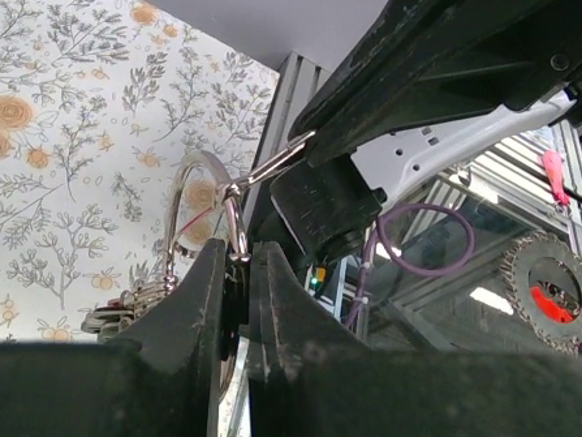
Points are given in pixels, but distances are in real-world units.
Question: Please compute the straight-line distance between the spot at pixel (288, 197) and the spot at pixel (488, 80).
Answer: 25.3 centimeters

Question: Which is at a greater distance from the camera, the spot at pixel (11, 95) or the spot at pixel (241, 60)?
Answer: The spot at pixel (241, 60)

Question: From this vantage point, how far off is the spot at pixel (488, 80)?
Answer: 17.6 centimeters

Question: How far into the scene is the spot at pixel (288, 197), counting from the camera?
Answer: 41.7 centimeters

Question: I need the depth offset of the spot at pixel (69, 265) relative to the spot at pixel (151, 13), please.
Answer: -18.9 centimeters

